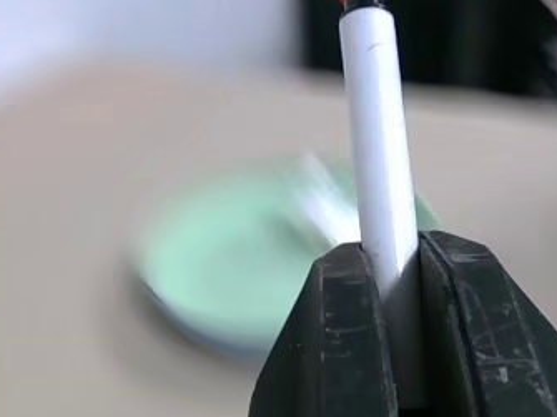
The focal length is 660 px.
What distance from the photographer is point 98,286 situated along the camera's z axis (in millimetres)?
380

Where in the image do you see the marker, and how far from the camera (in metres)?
(376, 143), 0.095 metres

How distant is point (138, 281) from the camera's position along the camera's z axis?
0.38 metres

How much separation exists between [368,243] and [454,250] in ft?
0.04

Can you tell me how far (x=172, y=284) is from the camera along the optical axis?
36.2 cm

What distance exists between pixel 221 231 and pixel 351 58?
0.990ft

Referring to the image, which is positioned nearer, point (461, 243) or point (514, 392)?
point (514, 392)

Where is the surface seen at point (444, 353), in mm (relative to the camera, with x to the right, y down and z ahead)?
(19, 16, 72)

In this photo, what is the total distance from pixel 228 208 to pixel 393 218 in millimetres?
326

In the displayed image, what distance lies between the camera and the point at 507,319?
7.0 cm

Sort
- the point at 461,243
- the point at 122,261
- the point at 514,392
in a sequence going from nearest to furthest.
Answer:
the point at 514,392 → the point at 461,243 → the point at 122,261

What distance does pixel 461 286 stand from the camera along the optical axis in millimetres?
75

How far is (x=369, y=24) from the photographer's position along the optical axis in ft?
0.33

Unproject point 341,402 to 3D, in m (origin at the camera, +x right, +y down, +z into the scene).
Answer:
(0.006, 0.018, 0.061)

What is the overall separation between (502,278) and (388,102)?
0.112 ft

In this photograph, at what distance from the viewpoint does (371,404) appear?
61 mm

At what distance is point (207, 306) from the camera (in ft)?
1.15

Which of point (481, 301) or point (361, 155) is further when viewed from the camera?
point (361, 155)
